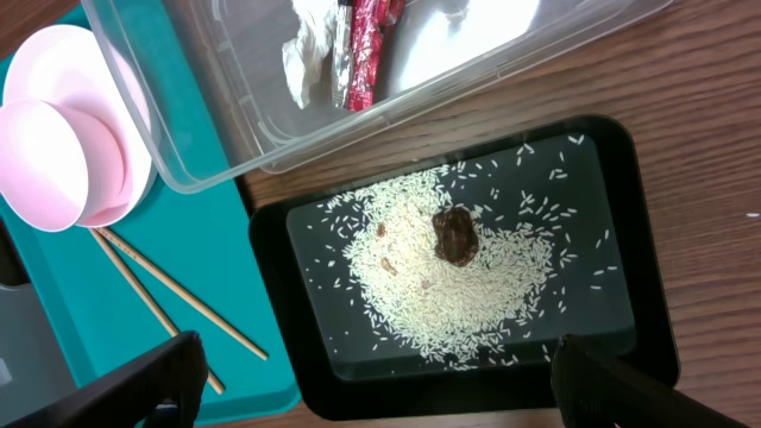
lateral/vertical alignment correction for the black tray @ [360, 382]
left by 16 millimetres, down by 211 millimetres
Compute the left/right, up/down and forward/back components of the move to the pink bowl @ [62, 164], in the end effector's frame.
left by 306 millimetres, down by 40 millimetres, forward by 281 millimetres
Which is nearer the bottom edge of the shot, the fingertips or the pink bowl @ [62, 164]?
the fingertips
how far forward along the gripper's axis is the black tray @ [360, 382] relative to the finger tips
179 millimetres
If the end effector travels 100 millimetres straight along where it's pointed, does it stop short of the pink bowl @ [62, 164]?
yes
